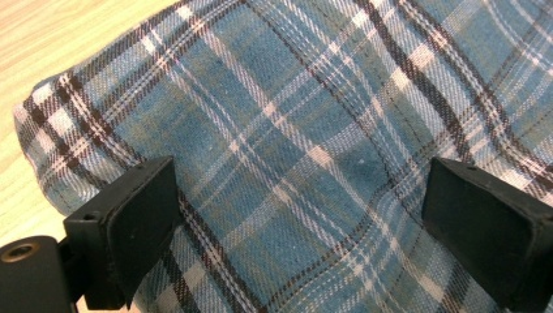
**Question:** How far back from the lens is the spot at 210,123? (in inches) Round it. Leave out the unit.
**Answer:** 3

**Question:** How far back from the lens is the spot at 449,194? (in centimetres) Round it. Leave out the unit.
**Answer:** 7

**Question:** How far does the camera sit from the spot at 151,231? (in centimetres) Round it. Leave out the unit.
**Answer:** 7

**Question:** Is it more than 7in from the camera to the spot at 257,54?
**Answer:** no

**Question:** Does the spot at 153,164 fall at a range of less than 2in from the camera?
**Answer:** no

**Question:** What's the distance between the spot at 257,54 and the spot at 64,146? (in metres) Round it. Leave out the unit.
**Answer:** 0.07

